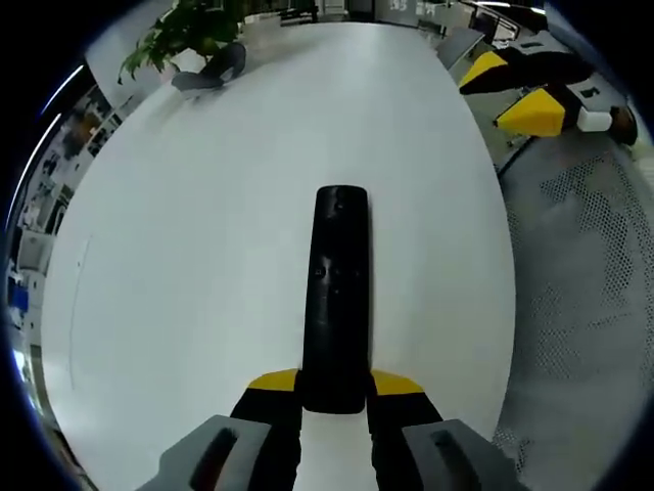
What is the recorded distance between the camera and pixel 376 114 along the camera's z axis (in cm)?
21.3

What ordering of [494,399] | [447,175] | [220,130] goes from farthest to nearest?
[220,130] → [447,175] → [494,399]

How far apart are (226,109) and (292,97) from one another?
0.108m

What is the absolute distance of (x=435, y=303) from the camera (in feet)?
0.463

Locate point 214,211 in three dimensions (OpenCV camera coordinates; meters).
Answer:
(-0.115, -0.047, 0.173)

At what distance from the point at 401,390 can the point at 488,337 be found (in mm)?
100

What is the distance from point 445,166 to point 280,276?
185mm

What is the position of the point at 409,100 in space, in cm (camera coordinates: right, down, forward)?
(9.9, -22.4, 22.7)

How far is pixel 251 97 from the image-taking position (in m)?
0.245

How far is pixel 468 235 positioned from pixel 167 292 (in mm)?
269

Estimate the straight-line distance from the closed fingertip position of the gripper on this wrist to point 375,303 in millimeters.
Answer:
41

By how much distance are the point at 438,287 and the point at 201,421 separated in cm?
21.8

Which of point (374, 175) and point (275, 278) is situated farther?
point (374, 175)

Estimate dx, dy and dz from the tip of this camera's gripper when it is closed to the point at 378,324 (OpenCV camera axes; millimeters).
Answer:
(30, -9, 14)

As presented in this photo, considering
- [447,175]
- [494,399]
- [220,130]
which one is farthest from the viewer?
[220,130]

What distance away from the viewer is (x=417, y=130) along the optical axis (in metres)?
0.201

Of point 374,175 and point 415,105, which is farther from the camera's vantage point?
point 415,105

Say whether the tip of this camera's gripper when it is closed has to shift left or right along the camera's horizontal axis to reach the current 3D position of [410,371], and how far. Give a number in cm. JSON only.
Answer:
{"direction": "right", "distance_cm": 5.1}

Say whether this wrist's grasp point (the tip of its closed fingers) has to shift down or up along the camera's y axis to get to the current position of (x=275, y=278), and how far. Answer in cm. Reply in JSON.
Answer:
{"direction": "up", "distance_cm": 3.8}

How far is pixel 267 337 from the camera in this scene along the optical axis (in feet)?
0.451

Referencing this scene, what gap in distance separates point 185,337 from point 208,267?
6.3cm

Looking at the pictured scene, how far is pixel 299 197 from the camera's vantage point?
0.567 ft

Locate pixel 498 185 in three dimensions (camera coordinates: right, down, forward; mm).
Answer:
(171, -81, 173)

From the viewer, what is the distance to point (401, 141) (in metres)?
0.194

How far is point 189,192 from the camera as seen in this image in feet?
0.603

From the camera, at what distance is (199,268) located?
0.510ft

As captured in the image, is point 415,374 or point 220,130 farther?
point 220,130
